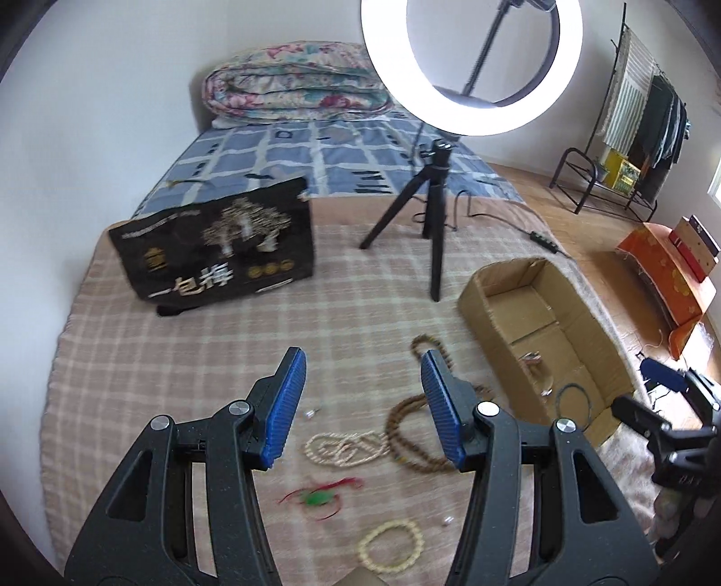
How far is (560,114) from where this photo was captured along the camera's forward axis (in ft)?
4.368

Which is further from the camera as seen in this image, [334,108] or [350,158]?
[334,108]

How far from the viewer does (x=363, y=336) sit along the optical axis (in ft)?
1.036

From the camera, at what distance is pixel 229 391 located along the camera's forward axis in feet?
0.824

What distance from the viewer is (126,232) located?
207 mm

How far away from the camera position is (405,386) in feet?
0.917

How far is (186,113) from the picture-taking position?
26.55 inches

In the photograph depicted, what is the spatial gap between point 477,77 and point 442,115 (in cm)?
6.0

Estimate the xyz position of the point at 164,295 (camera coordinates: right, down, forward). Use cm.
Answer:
(-23.5, 1.3, 27.1)

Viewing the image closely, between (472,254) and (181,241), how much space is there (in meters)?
0.419

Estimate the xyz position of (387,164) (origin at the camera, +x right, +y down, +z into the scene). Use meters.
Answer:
(0.067, -0.312, 0.674)

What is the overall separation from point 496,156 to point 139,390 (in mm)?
2113

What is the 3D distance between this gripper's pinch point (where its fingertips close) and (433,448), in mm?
179

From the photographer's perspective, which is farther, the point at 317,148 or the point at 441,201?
the point at 317,148

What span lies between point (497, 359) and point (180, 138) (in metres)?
1.013

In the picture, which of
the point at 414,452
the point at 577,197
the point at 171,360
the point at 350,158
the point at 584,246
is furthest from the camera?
the point at 577,197

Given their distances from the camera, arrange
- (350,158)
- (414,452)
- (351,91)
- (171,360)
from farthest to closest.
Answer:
(351,91) > (350,158) > (171,360) > (414,452)

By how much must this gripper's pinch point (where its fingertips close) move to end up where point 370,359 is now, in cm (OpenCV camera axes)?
(1.0, 4.8, 16.7)

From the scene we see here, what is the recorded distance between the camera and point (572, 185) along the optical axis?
1706 mm

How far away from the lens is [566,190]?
158.5 cm

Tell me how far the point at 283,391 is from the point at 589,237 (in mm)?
1811

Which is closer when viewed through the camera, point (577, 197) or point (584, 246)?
point (584, 246)

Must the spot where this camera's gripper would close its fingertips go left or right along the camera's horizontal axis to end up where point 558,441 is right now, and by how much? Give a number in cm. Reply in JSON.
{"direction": "right", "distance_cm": 5.5}

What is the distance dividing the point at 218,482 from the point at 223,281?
294 millimetres

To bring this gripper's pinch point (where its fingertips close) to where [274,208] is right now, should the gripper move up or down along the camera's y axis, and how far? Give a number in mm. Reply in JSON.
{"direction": "up", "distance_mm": 114}

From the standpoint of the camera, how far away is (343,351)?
300mm

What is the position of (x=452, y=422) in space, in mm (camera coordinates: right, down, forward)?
(27, 41, 72)
